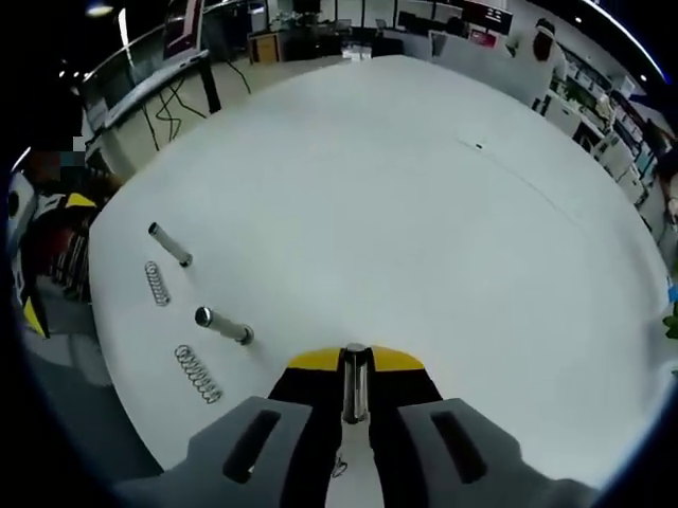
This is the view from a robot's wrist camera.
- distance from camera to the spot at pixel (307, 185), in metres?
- 0.232 metres
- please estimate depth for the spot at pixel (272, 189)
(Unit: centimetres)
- 23.0 centimetres
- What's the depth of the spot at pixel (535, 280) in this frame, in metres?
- 0.172 metres
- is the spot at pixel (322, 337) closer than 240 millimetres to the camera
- yes
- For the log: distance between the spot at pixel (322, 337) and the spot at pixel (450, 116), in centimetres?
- 42.5 centimetres
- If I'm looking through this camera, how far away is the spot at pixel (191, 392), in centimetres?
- 12.5 centimetres
